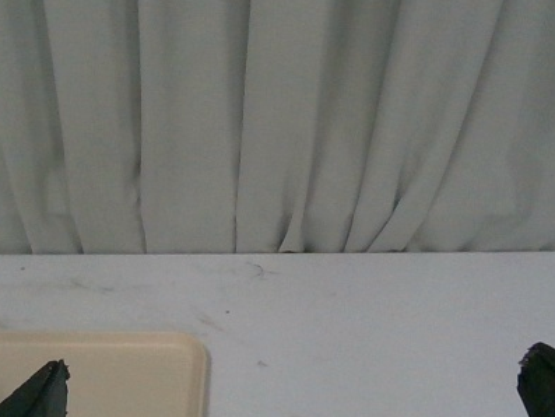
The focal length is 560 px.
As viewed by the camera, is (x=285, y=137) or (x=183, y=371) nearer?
(x=183, y=371)

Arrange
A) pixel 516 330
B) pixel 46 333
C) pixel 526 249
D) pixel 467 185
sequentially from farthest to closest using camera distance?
pixel 526 249, pixel 467 185, pixel 516 330, pixel 46 333

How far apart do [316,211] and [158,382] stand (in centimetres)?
24.6

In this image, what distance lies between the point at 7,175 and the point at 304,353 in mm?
343

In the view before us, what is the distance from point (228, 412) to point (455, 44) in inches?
14.10

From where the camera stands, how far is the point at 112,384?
0.440 meters

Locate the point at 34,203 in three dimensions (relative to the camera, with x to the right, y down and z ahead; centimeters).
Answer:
(-25.3, -0.5, 56.0)

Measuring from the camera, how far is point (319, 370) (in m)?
0.469

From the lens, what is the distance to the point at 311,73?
49.7cm

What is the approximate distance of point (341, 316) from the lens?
1.754 ft

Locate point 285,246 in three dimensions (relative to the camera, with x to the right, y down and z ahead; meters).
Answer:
(0.008, 0.043, 0.618)

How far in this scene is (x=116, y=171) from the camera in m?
0.544

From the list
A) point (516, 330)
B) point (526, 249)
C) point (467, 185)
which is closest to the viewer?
point (516, 330)

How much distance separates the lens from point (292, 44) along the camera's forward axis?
48.4cm

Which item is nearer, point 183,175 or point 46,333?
point 46,333

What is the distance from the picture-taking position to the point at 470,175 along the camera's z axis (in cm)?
58.2

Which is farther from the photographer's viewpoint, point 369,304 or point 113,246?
point 113,246

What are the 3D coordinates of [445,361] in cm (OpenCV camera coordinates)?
(14.4, 13.2, 48.7)

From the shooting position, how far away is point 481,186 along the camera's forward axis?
0.591m

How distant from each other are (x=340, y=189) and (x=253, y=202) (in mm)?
90

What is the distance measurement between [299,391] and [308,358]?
0.130 ft

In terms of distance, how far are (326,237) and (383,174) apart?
3.89 inches

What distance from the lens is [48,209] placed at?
571mm
